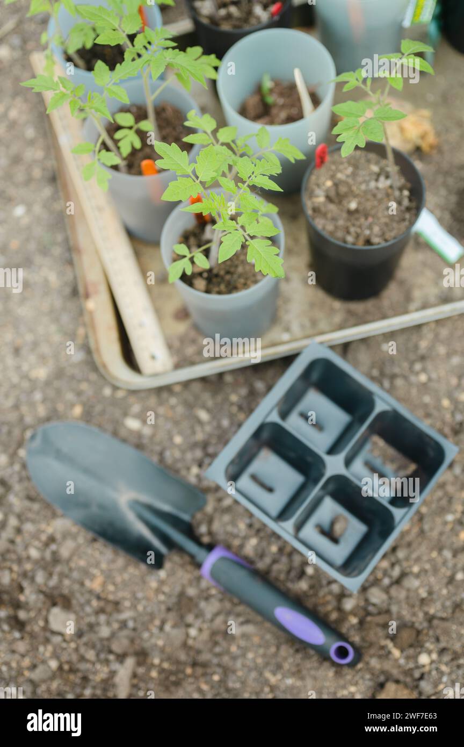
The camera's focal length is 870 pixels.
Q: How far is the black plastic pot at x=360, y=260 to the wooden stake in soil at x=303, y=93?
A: My estimate is 4.8 inches.
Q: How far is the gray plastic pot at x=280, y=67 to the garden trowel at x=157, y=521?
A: My estimate is 14.2 inches.
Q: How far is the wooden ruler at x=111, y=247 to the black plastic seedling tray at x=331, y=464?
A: My estimate is 9.4 inches.
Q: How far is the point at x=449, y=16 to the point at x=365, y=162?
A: My estimate is 6.8 inches.
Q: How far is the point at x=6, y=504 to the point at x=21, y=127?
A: My estimate is 13.4 inches.
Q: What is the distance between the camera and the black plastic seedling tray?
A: It's 25.1 inches away.
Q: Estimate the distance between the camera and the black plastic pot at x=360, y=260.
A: It's about 24.1 inches away.
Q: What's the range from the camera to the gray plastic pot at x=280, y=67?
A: Roughly 26.2 inches.
